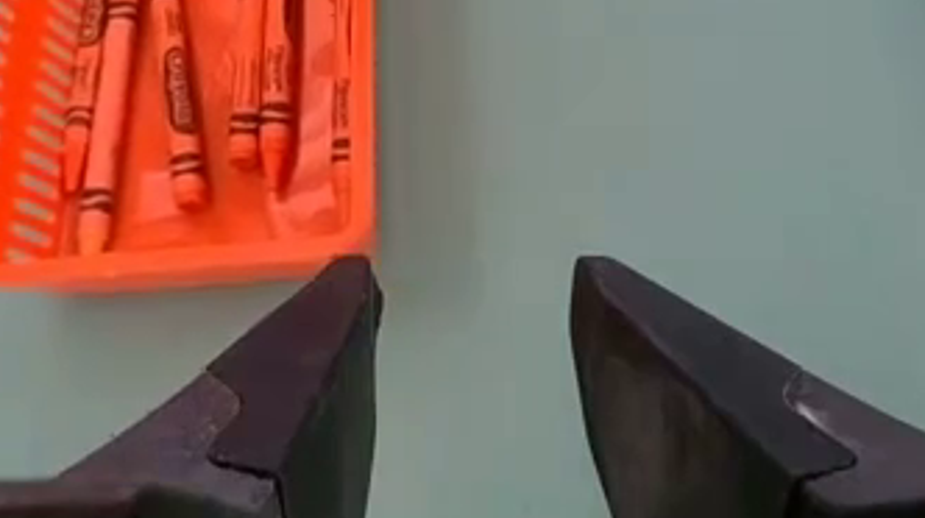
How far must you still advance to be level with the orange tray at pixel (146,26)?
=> about 7.3 inches
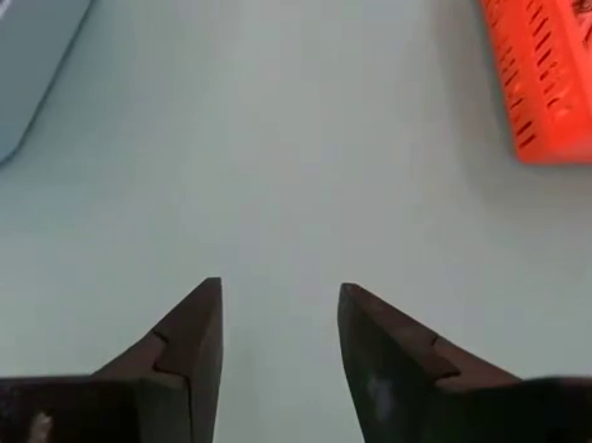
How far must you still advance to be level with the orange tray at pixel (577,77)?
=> about 3.0 inches
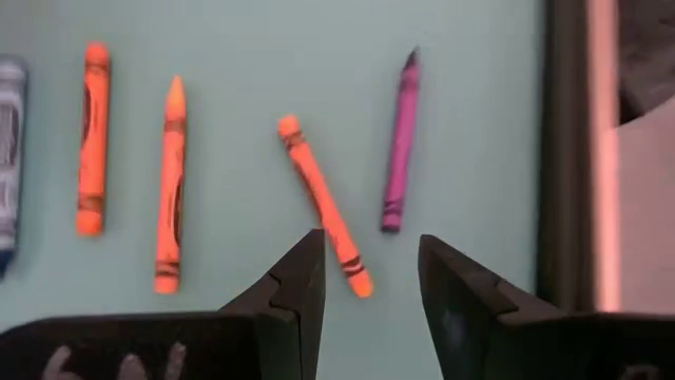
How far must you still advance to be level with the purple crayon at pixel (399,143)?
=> about 2.4 inches
